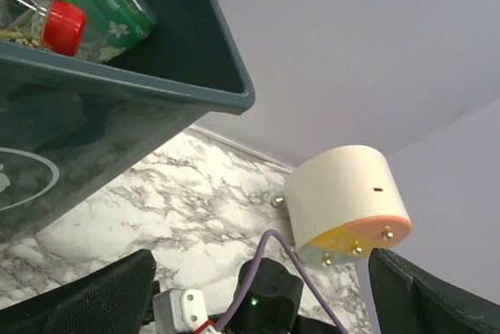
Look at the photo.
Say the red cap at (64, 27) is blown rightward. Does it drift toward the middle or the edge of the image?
the middle

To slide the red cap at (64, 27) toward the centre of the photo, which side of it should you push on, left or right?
left

